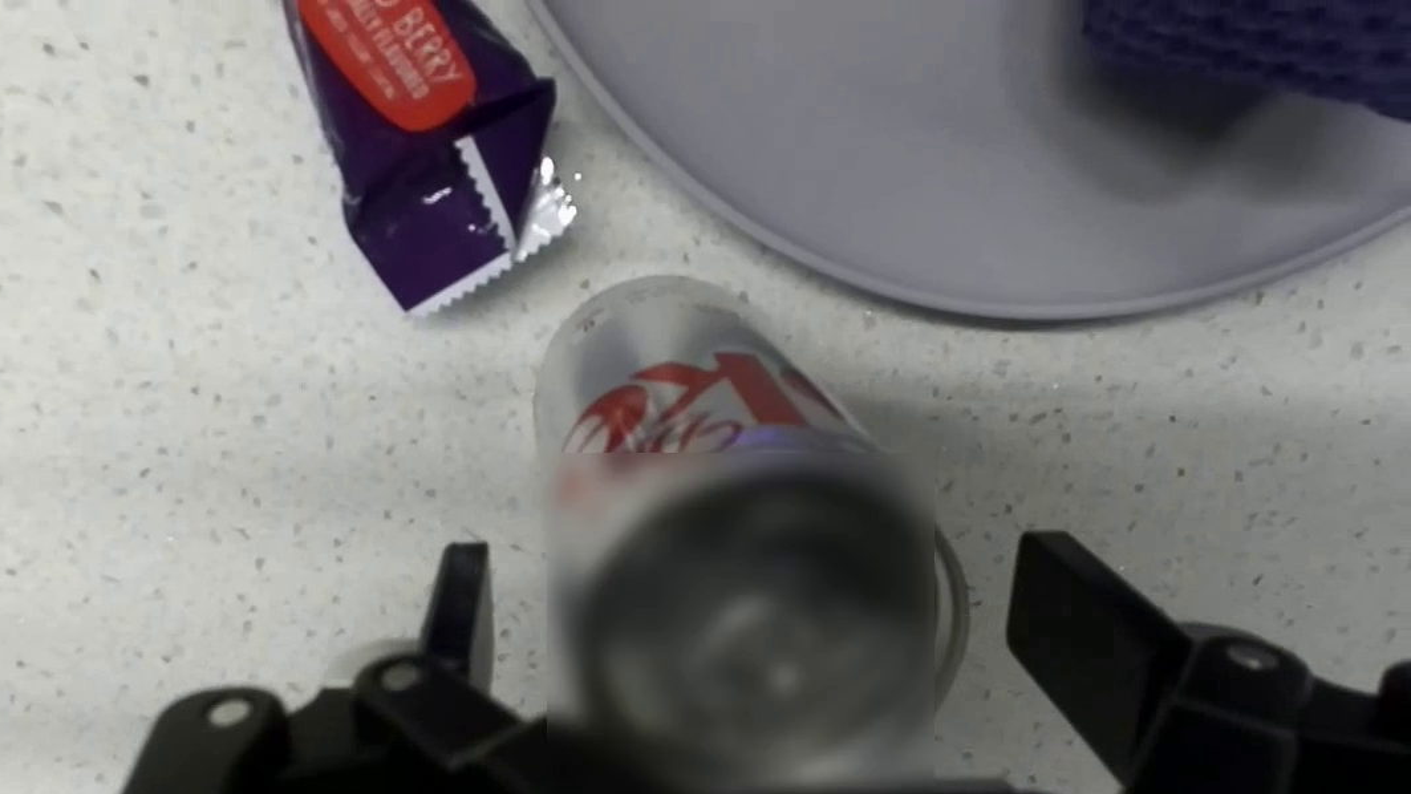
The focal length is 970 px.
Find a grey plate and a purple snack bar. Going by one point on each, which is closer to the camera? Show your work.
Grey plate: at (905, 227), depth ≈ 20.2 cm
Purple snack bar: at (436, 171), depth ≈ 17.7 cm
Comparison: 17.7 < 20.2
Closer: purple snack bar
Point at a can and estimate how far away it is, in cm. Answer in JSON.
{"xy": [686, 387], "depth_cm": 15.1}
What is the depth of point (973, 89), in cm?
19.7
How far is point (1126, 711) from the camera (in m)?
0.13
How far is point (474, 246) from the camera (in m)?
0.19
